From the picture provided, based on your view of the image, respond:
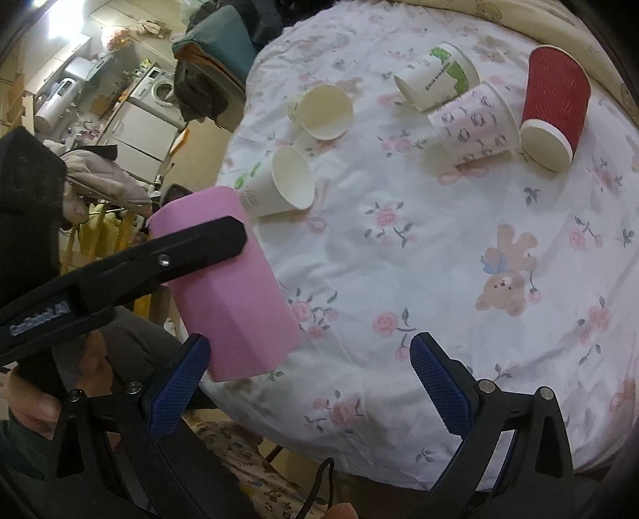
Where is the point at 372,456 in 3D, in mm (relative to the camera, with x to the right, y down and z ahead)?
(52, 157, 152)

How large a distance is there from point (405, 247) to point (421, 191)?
58 mm

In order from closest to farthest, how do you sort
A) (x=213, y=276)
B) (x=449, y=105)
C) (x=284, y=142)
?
1. (x=213, y=276)
2. (x=449, y=105)
3. (x=284, y=142)

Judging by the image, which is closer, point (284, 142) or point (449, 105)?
point (449, 105)

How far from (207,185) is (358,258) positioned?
4.844 feet

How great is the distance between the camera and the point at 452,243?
0.179 metres

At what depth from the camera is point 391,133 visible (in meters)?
0.236

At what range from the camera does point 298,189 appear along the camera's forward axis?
0.250 m

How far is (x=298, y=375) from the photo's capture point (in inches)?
8.12

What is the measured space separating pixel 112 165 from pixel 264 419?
1582 mm

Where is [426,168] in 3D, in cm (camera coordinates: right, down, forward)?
(11.4, -9.4, 20.7)

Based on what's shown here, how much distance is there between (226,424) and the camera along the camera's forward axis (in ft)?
1.262

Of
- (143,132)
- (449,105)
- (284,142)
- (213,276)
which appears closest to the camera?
(213,276)

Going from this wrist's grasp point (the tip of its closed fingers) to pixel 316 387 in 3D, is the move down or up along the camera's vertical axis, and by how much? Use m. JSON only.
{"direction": "down", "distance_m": 0.069}

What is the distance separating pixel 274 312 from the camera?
126 millimetres

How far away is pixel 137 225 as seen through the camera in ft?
5.990

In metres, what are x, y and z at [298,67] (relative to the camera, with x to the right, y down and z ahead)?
(-0.023, -0.407, 0.385)

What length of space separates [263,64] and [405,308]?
574mm

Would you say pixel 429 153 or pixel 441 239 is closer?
pixel 441 239

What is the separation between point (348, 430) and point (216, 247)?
0.171 metres

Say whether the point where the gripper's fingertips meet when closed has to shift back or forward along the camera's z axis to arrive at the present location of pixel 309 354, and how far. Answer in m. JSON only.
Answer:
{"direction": "forward", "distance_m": 0.083}

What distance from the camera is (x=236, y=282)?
0.114 meters

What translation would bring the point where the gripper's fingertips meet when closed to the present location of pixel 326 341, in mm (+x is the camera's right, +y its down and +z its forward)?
(14, 31, 80)

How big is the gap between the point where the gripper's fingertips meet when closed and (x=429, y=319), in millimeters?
102

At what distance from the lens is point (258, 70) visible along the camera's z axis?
0.418 m

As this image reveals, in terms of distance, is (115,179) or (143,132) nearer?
(115,179)

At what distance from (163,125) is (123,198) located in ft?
5.016
